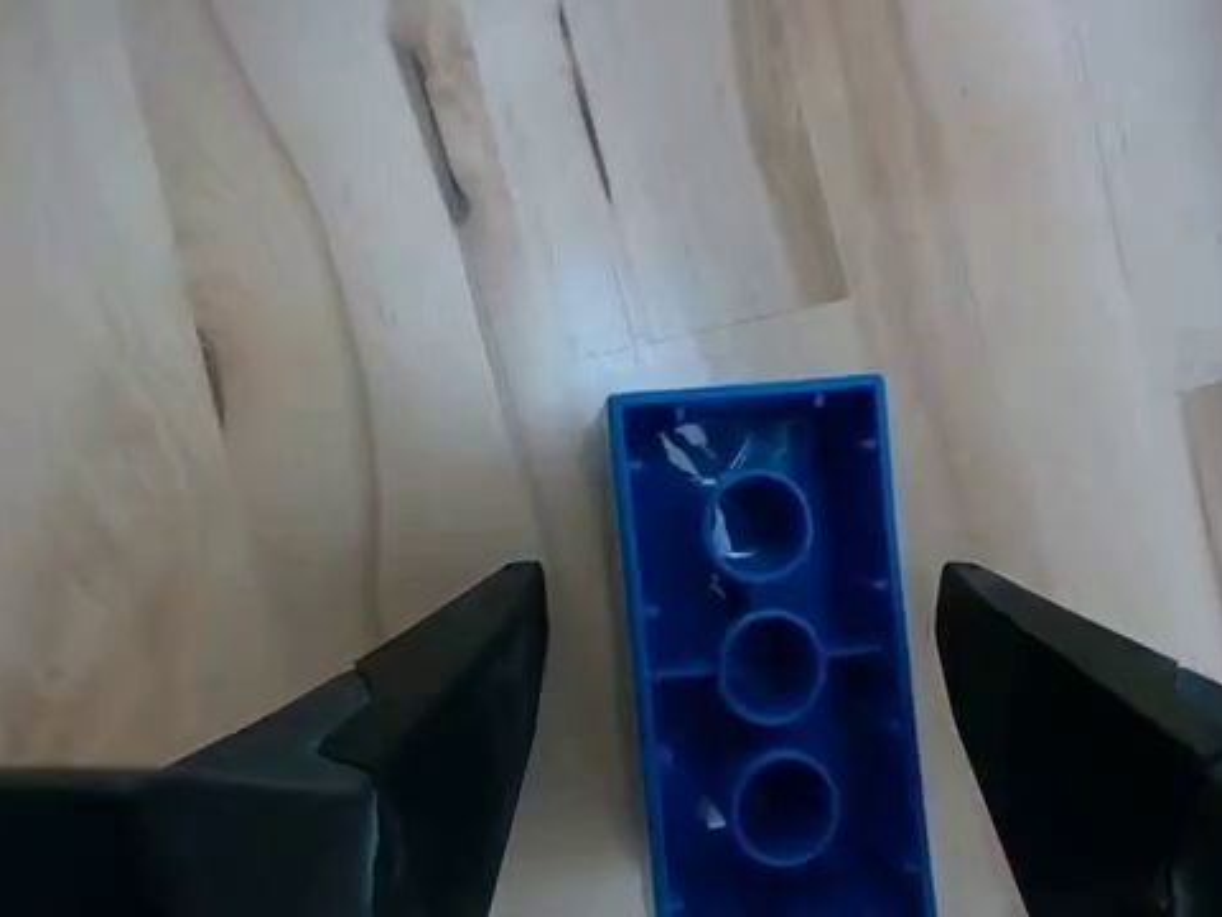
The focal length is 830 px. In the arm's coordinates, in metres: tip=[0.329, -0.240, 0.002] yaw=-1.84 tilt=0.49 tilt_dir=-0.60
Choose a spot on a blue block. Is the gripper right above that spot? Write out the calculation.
Blue block: at (749, 462)
Where the gripper would land: (735, 607)
Offset right in the picture ≈ -0.002 m
Offset up in the picture ≈ 0.017 m
Picture right, in the arm's axes = (cos(yaw), sin(yaw)) = (cos(-1.84), sin(-1.84)) = (-0.266, -0.964)
Picture up, in the arm's axes = (-sin(yaw), cos(yaw)) = (0.964, -0.266)
Move = offset right * picture right + offset up * picture up = -0.002 * (-0.266, -0.964) + 0.017 * (0.964, -0.266) = (0.017, -0.003) m
Target = tip + move = (0.329, -0.240) + (0.017, -0.003) = (0.346, -0.243) m
Distance to move = sqrt(0.017^2 + (-0.003)^2) = 0.017 m
Lined up (within 0.02 m)? 0.017 < 0.02, so yes
